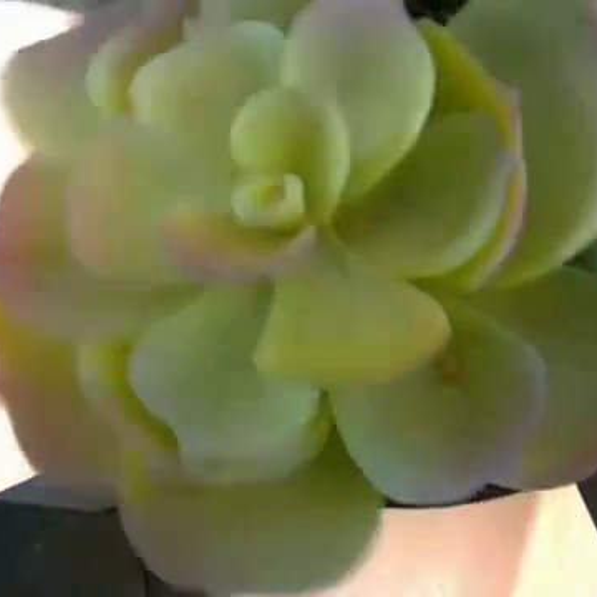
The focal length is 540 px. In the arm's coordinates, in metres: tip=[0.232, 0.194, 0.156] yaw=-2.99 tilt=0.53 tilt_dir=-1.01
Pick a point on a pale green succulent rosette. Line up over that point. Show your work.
Pale green succulent rosette: at (314, 284)
Going straight down, the gripper lands at: (417, 397)
Gap right in the picture ≈ -0.005 m
Gap up in the picture ≈ 0.016 m
Picture right, in the arm's axes = (cos(yaw), sin(yaw)) = (cos(-2.99), sin(-2.99)) = (-0.989, -0.151)
Picture up, in the arm's axes = (-sin(yaw), cos(yaw)) = (0.151, -0.989)
Move = gap right · picture right + gap up · picture up = -0.005 · (-0.989, -0.151) + 0.016 · (0.151, -0.989) = (0.007, -0.015) m
New position = tip + move = (0.232, 0.194) + (0.007, -0.015) = (0.239, 0.179) m
Distance to move = √(0.007² + (-0.015)²) = 0.017 m
Lined up before the move (within 0.02 m)? 0.017 < 0.02, so yes
